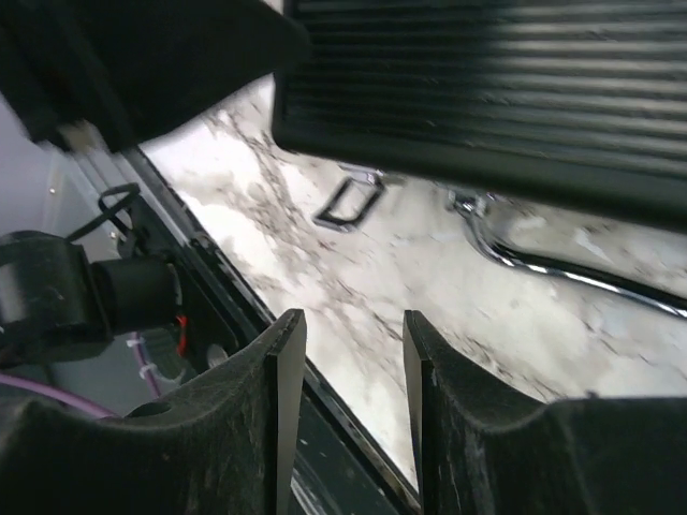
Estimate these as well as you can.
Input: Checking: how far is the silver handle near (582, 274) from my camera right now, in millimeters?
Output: 192 millimeters
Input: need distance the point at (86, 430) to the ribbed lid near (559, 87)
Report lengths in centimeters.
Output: 14.9 centimeters
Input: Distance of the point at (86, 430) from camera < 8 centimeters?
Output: yes
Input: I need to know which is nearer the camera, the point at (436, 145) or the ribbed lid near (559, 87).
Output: the ribbed lid near (559, 87)
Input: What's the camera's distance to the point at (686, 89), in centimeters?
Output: 11.9 centimeters
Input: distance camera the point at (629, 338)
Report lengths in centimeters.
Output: 18.8 centimeters
